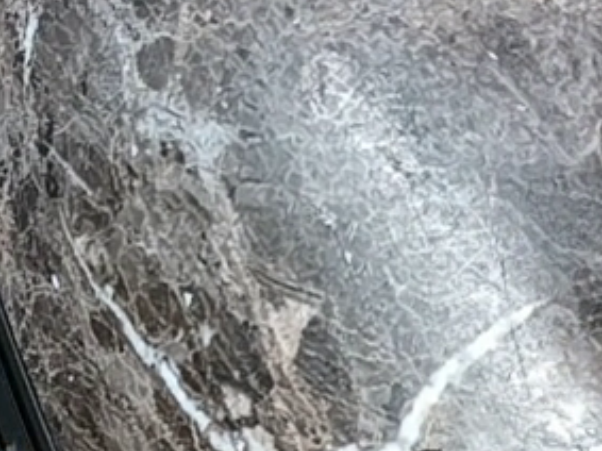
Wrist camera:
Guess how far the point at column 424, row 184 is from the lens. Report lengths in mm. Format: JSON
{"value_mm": 146}
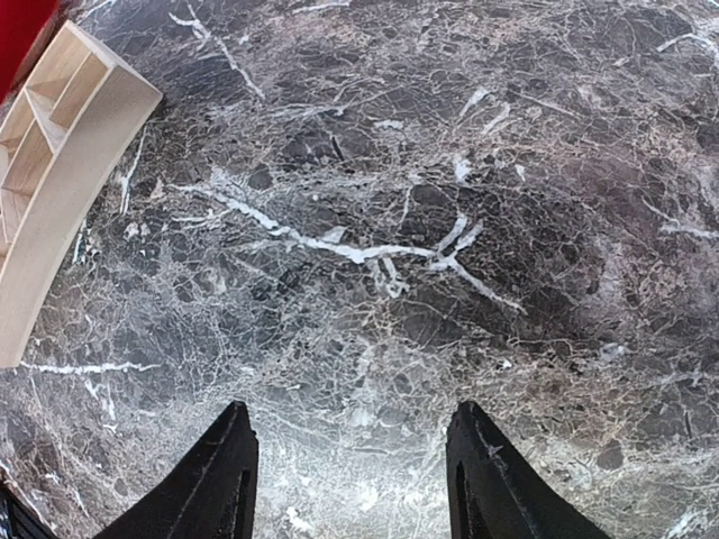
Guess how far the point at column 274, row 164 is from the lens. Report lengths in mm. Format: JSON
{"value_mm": 217}
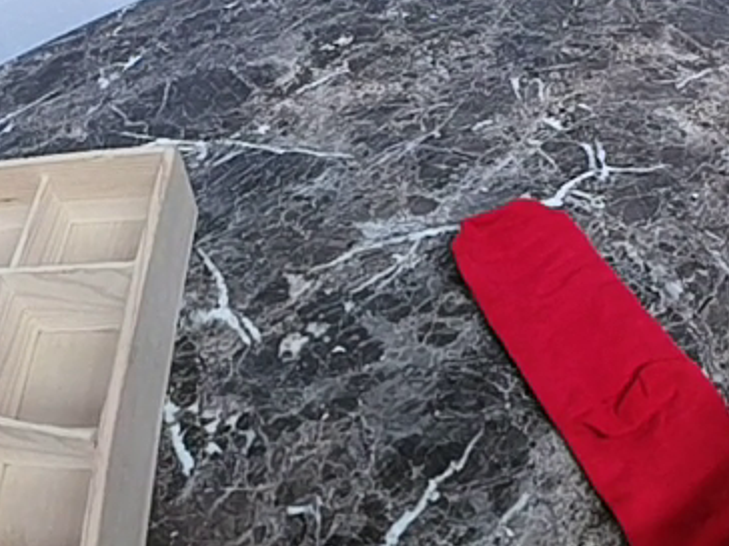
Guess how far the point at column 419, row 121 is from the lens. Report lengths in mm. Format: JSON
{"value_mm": 425}
